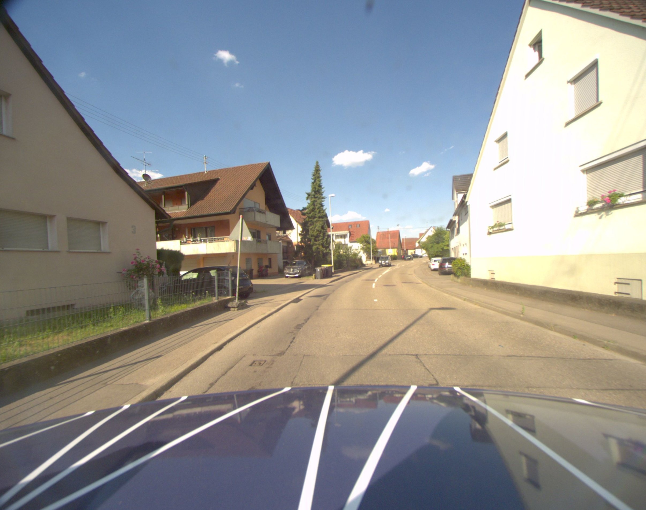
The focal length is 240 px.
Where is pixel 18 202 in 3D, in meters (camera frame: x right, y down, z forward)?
(-7.50, -1.28, 6.37)

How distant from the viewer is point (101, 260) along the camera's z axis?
7993 mm

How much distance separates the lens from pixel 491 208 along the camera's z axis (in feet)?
34.1

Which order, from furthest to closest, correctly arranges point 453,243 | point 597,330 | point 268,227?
point 453,243, point 268,227, point 597,330

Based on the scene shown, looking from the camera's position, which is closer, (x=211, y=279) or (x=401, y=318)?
(x=211, y=279)

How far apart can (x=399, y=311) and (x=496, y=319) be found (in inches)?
131

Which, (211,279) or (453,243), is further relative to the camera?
(453,243)

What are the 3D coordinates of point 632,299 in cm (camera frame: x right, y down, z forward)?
(683, 98, 510)

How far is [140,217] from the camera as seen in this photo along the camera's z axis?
30.4ft

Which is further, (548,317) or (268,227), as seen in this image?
(268,227)

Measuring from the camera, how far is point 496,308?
9091 millimetres

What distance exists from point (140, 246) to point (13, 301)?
3.49 meters

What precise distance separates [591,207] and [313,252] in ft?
73.9

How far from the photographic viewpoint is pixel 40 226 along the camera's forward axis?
22.7 feet

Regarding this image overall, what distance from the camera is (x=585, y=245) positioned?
617cm

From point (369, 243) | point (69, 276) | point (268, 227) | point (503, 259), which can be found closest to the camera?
point (69, 276)

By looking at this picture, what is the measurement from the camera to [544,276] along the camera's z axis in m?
7.50

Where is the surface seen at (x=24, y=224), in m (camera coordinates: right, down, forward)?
(-7.69, -0.77, 6.64)

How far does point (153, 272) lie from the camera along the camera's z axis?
28.4ft

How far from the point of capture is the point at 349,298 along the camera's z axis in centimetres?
1431

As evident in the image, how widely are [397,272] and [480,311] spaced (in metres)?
32.7

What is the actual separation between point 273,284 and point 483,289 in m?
13.4

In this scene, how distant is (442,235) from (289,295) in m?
39.7
